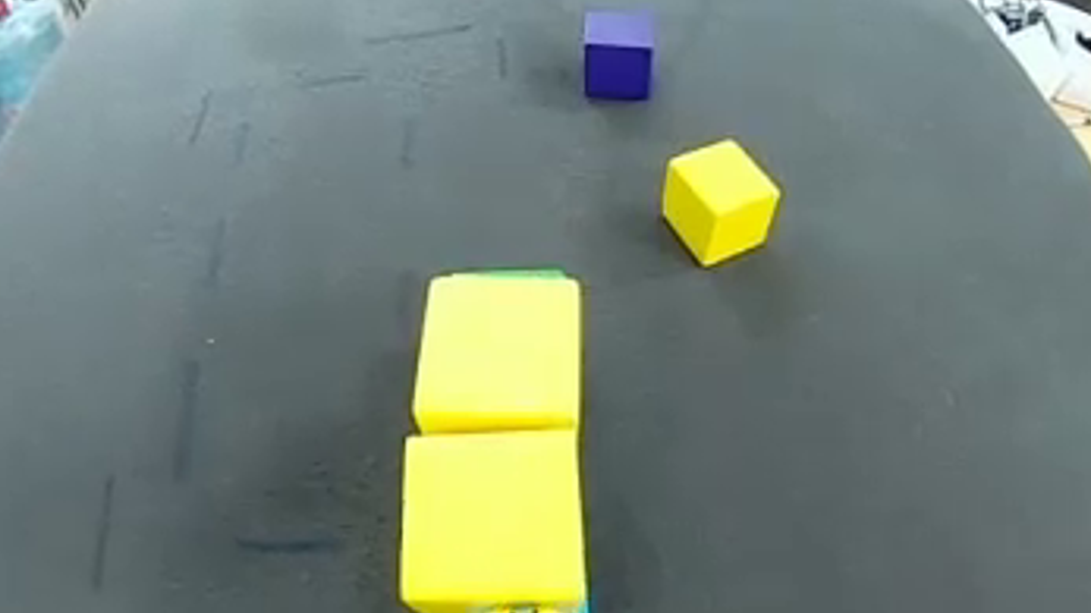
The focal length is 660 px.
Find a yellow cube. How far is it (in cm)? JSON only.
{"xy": [495, 498], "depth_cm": 11.1}
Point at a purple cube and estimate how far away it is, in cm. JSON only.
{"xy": [620, 42], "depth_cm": 26.5}
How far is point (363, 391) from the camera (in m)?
0.22
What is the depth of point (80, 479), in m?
0.21
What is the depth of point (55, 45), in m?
1.38
